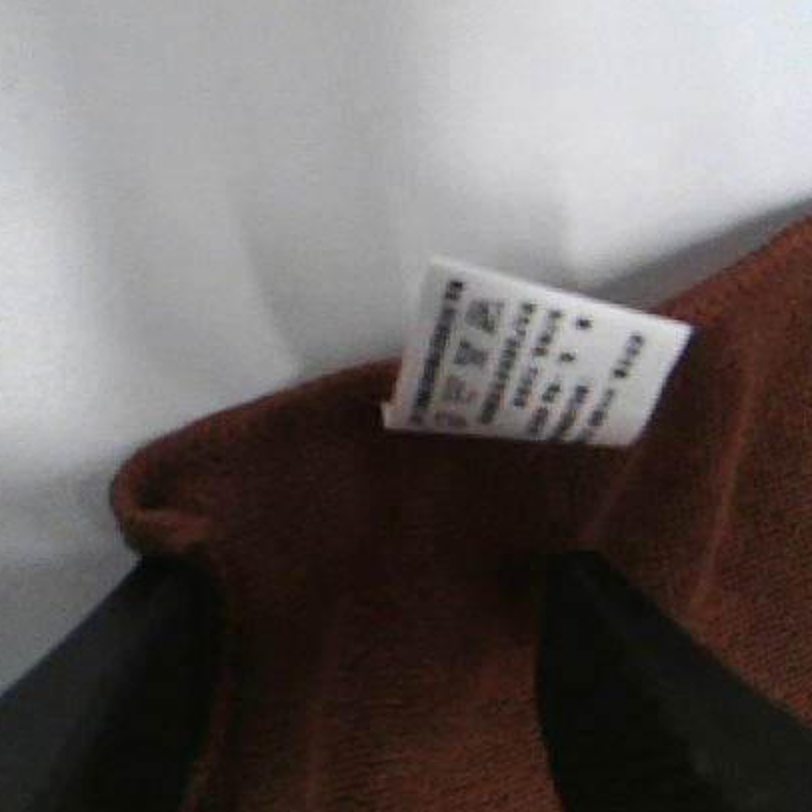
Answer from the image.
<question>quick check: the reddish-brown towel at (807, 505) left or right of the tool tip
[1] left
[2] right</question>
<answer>2</answer>
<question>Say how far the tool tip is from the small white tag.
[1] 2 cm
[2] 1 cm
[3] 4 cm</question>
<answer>3</answer>
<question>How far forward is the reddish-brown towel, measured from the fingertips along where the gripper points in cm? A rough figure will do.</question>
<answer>2 cm</answer>
